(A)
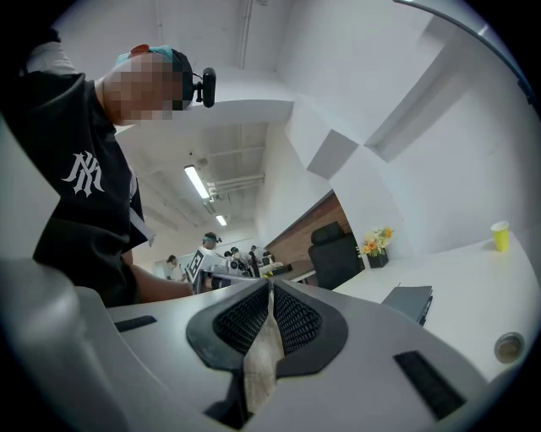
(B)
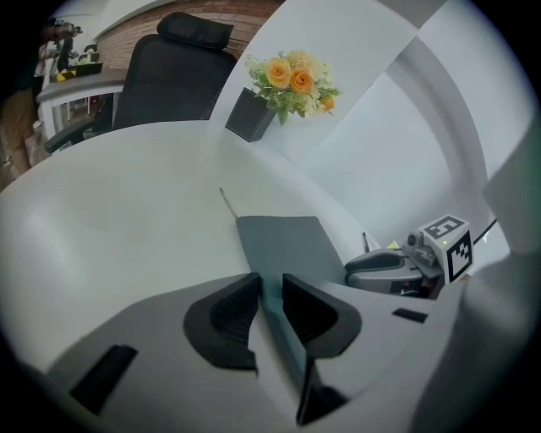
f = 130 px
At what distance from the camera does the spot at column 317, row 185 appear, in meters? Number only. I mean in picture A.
1.28

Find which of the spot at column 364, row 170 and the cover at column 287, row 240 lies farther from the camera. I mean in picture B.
spot at column 364, row 170

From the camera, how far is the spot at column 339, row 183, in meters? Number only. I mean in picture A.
0.92

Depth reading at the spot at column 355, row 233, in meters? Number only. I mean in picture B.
0.35

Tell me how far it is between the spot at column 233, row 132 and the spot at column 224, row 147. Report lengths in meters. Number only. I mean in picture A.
0.36

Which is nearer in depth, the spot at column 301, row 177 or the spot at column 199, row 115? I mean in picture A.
spot at column 199, row 115

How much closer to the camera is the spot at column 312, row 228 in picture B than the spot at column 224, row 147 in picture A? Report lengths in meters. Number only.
2.03

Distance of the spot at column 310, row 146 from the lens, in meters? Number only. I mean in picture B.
0.37

